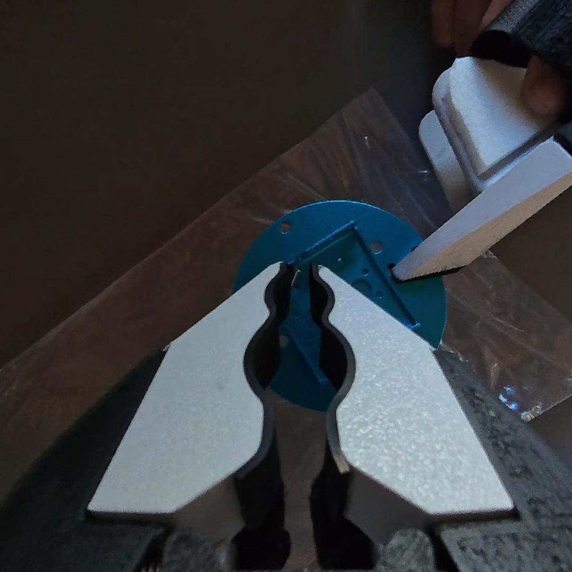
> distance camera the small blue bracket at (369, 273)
6.3 inches, roughly.
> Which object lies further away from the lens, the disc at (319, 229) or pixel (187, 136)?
Pixel (187, 136) is further away.
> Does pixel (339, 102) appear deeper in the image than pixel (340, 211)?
yep
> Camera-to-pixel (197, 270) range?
Estimated at 8.7 inches.
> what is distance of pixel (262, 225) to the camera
8.7 inches, roughly.
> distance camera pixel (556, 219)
It's roughly 8.3 inches from the lens.
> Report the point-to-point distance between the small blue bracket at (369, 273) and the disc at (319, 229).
1.0 inches
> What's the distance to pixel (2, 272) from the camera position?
Estimated at 9.0 inches.
